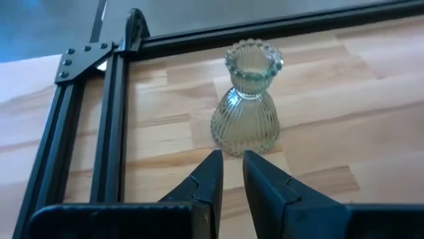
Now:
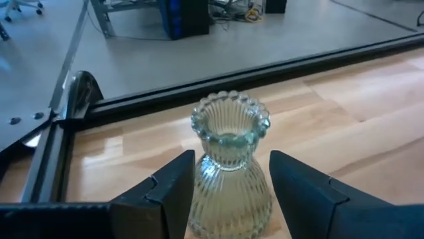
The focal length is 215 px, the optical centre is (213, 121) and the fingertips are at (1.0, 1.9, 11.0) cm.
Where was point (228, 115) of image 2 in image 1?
[253, 58]
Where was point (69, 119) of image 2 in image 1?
[127, 51]
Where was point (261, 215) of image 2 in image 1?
[268, 138]
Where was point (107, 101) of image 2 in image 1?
[155, 38]
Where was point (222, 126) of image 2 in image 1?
[248, 66]
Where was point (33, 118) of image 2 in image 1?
[100, 47]
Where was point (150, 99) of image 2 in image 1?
[191, 39]
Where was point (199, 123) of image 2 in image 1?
[230, 61]
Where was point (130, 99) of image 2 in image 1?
[174, 38]
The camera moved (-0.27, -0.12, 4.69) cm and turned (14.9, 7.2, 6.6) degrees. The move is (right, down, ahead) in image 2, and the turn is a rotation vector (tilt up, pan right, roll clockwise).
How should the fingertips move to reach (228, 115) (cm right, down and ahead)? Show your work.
Same point in image 1: (253, 58)
Lens distortion: small
Corrected for the turn = (253, 58) rotated by (-14.9, -7.2, -6.6) degrees = (220, 114)
Shift in x = 220 - 228 = -8 px, too small to triangulate
Estimated depth ≈ 10.9 cm
Right of the camera = (x - centre x) × depth / focal length = (228 - 213) × 10.9 / 215 = 0.8 cm
Down from the camera = (y - centre y) × depth / focal length = (115 - 121) × 10.9 / 215 = -0.3 cm
Offset = (right, down, depth) - fingertips = (0.8, -0.3, 10.9) - (1.0, 1.9, 11.0) = (-0.2, -2.2, -0.1) cm
Between the fingers? no
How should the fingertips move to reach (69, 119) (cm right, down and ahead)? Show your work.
Same point in image 1: (127, 51)
Lens distortion: small
Corrected for the turn = (127, 51) rotated by (-14.9, -7.2, -6.6) degrees = (94, 119)
Shift in x = 94 - 69 = 25 px
Pixels from centre = 94 - 213 = -119 px
Depth = (focal length × move right - pixels from centre × move ahead) / shift = (215 × (-0.27) - (-119) × 4.69) / 25 = (-58.05 - (-558.11)) / 25 = 500.06 / 25 = 20.0 cm
Right of the camera ≈ -13.6 cm
Down from the camera ≈ -0.2 cm
Offset = (right, down, depth) - fingertips = (-13.6, -0.2, 20.0) - (1.0, 1.9, 11.0) = (-14.6, -2.1, 9.0) cm
Between the fingers? no
